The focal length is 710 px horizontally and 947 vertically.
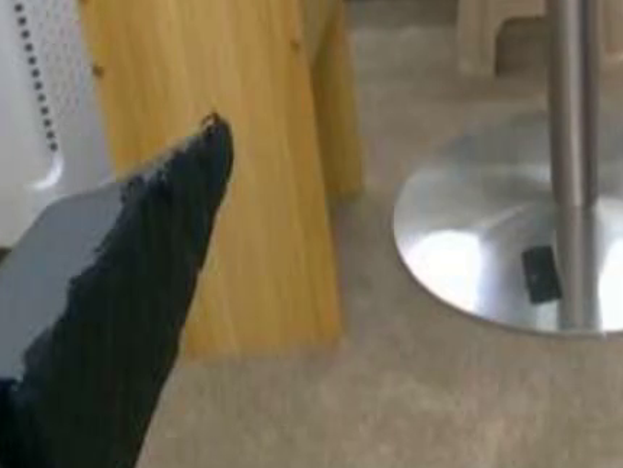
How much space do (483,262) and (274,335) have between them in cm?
27.9

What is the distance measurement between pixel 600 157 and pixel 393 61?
25.69 inches

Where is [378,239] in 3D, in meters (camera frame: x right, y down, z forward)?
(0.102, 0.005, 1.057)

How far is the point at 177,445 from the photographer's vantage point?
830 mm

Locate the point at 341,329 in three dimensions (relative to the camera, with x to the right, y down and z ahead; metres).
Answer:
(0.040, 0.088, 0.905)

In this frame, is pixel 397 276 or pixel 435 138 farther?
pixel 435 138

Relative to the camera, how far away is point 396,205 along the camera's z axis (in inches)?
43.46

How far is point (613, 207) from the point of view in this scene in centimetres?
96.0

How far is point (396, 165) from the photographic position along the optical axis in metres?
1.23

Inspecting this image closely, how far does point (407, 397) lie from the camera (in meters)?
0.80

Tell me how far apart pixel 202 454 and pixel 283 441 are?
0.284 ft

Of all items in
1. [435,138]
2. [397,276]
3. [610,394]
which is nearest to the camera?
[610,394]

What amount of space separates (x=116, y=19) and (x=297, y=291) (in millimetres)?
306

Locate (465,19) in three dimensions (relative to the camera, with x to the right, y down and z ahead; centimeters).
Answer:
(33.4, -35.3, 149.1)

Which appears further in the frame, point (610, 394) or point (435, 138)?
point (435, 138)

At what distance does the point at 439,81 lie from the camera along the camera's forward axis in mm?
1484

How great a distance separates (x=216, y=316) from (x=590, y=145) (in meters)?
0.54

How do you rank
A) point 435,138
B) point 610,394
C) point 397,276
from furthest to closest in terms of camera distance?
point 435,138 > point 397,276 > point 610,394

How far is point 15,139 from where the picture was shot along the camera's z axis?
3.518ft

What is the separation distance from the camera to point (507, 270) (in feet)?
2.98

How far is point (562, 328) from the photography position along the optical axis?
0.80m

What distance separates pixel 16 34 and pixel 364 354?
56.2cm
